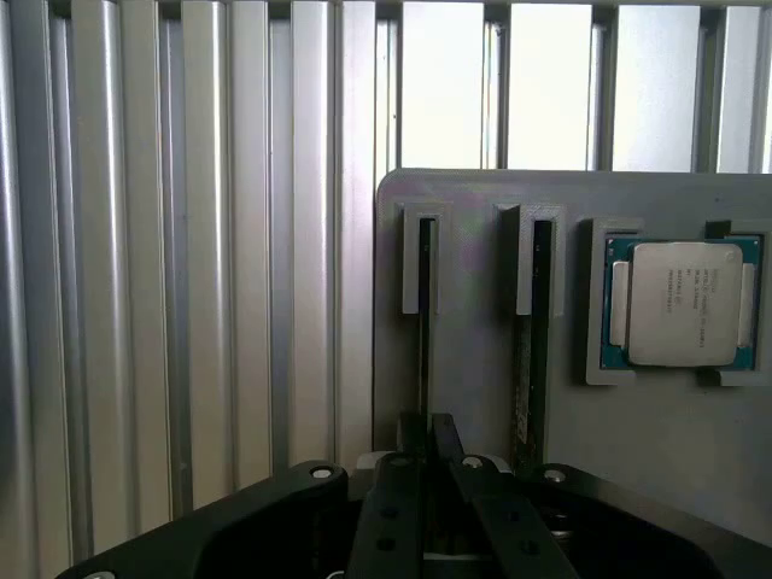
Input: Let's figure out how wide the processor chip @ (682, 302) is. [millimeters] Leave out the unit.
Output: 38
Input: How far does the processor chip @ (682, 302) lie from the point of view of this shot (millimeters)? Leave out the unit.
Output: 157
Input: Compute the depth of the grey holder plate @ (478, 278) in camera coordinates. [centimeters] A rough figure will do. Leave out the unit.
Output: 17
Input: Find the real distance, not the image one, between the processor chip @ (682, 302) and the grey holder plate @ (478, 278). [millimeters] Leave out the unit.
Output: 68
